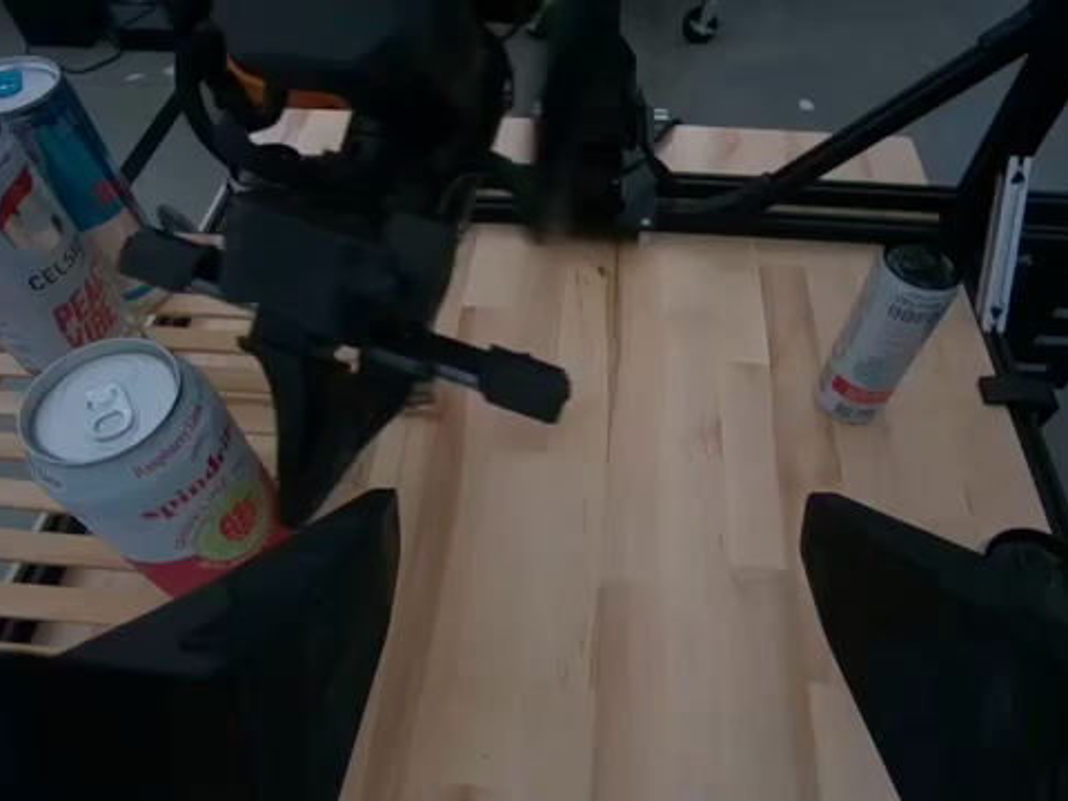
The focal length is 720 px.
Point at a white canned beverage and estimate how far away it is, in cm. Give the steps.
Pixel: (911, 288)
Opposite edges: (851, 312), (918, 352)
Size in pixels = √((918 - 851)² + (352 - 312)²) = 78 px
Actual size ≈ 5.4 cm
Distance from the camera = focal length · actual size / size in pixels = 720 · 5.4 / 78 = 49.8 cm
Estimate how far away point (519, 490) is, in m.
0.552
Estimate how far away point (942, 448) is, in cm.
57.4
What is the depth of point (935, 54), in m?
2.560
